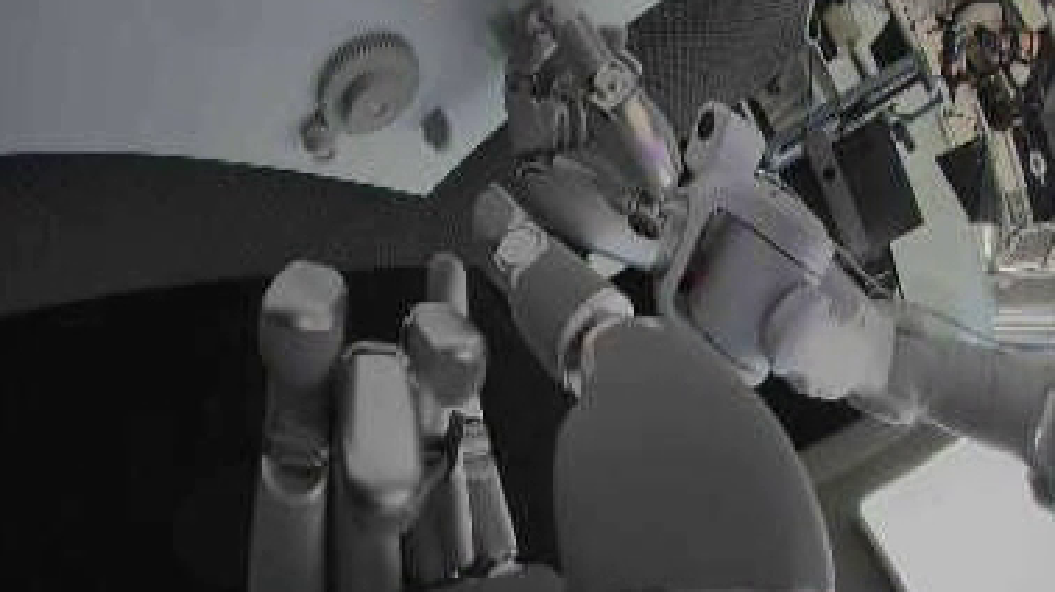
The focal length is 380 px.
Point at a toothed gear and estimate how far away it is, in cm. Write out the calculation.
Location: (369, 82)
Edge pixels: (368, 34), (368, 132)
Span in the image = 132 - 34 = 98 px
Physical span ≈ 4.6 cm
Depth = focal length · physical span / span in the image = 380 · 4.6 / 98 = 17.8 cm
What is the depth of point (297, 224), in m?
0.28
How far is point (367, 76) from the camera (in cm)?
17.1
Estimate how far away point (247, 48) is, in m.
0.13
